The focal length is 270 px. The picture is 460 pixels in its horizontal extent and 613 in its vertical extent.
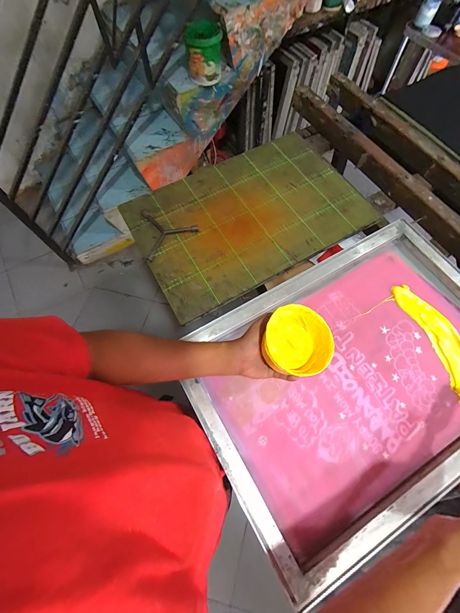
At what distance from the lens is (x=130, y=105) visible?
141.7 centimetres

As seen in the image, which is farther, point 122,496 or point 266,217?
point 266,217

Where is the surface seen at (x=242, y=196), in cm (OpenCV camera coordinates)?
(3.5, -30.7, 74.5)

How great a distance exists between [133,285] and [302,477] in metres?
1.422

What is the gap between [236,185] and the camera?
0.758 m

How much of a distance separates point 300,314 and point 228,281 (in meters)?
0.238

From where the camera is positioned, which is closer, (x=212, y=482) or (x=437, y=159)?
(x=212, y=482)

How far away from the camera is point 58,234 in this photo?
153.4cm

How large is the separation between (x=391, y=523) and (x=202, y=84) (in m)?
1.567

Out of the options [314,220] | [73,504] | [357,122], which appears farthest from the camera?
[357,122]

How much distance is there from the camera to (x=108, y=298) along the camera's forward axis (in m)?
1.602

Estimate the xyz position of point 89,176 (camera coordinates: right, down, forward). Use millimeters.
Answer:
(-810, -753, 1545)

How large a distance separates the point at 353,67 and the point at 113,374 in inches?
86.47

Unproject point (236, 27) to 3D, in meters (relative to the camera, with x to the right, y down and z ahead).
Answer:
(0.027, -1.122, 1.075)

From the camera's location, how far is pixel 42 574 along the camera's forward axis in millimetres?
162

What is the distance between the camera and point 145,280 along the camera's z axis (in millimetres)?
1648

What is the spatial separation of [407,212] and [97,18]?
51.61 inches

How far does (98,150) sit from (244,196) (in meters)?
1.163

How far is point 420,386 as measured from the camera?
0.544m

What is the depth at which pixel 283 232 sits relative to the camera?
0.697 m

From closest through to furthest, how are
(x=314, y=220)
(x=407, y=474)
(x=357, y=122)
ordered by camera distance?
1. (x=407, y=474)
2. (x=314, y=220)
3. (x=357, y=122)

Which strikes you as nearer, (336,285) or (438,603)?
(438,603)

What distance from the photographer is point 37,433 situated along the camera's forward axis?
220 millimetres
